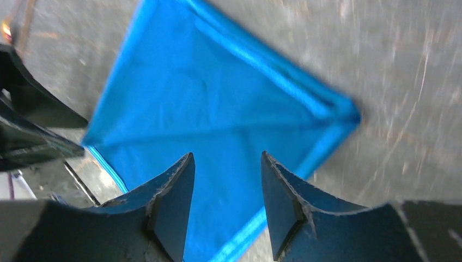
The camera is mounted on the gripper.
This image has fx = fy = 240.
Which way to the bright blue wrinkly cloth napkin at (206, 96) from the tool tip, left or right? Answer: left
How much more must the gripper move forward for its fingers to be level with the bright blue wrinkly cloth napkin at (206, 96)? Answer: ~8.6cm
